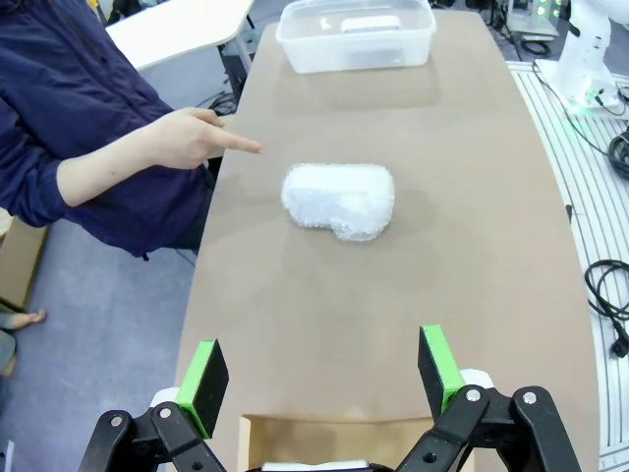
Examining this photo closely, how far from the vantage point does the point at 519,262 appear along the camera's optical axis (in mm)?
457

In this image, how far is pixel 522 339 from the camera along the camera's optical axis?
40.8 centimetres

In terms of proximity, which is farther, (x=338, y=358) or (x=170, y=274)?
(x=170, y=274)

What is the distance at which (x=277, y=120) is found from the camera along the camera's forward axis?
672 millimetres

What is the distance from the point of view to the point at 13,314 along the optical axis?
67.88 inches

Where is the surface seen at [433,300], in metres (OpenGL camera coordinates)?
(0.155, -0.079, -0.458)

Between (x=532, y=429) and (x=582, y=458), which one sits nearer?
(x=532, y=429)

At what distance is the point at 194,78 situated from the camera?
2387 mm

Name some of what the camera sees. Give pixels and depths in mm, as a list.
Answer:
- table [471,294]: 451 mm

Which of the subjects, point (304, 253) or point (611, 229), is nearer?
point (304, 253)

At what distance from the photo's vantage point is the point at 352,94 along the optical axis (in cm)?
67.1

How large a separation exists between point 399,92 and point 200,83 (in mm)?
2149

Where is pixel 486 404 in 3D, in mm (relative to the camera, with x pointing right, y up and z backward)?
(48, -46, -87)

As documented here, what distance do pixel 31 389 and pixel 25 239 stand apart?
1.023 m

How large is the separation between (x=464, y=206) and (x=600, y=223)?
379 mm

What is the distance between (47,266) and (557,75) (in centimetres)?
285.1

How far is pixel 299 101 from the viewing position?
687 mm

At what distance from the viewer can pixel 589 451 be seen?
0.312 m
